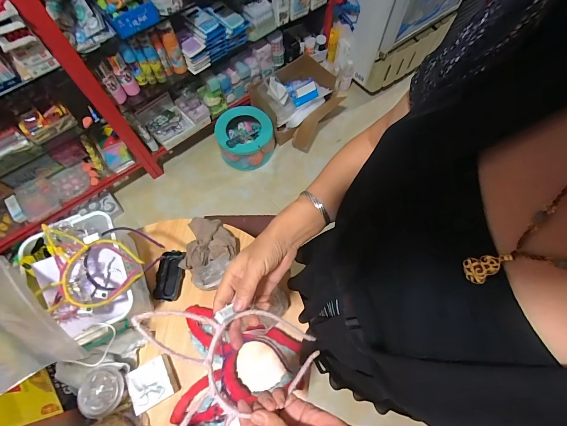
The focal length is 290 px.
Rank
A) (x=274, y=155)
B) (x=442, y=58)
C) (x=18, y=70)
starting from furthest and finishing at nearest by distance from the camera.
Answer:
(x=274, y=155), (x=18, y=70), (x=442, y=58)

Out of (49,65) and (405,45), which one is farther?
(405,45)

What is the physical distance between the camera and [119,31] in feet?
3.02

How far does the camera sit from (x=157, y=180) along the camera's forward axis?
4.876 ft

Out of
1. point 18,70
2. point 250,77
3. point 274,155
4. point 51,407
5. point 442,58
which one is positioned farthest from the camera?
point 274,155

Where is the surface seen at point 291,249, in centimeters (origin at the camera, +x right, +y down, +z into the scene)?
(1.0, 4.9, 39.0)

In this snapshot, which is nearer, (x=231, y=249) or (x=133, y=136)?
(x=231, y=249)

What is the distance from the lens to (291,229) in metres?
0.39

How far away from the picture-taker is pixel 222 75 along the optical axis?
1.39 m

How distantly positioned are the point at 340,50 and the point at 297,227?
1489 mm

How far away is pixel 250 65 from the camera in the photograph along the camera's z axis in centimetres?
141.3

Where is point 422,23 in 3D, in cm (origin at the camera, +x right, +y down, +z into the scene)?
(71.6, -97.3, 149.6)

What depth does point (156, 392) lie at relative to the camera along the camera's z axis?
0.54m

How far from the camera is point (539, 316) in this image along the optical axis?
0.545 feet

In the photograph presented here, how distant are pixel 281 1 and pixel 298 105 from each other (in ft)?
1.46

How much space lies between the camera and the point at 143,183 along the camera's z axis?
58.89 inches

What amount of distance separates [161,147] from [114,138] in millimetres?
198

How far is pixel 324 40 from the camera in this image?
1.60 meters

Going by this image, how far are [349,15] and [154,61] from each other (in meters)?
1.03

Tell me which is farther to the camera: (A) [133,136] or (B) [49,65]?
(A) [133,136]

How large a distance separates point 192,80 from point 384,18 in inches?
39.37

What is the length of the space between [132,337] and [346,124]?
1.48 m

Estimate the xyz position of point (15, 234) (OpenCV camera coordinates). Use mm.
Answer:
(-1123, 89, 1217)
